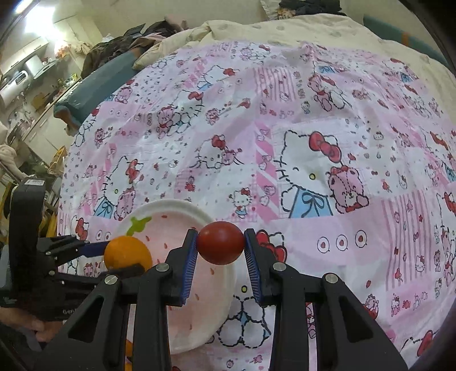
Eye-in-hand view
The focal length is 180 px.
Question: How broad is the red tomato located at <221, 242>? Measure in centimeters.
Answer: 2.8 cm

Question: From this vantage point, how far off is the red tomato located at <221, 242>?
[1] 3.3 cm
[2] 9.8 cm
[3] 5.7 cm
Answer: [2] 9.8 cm

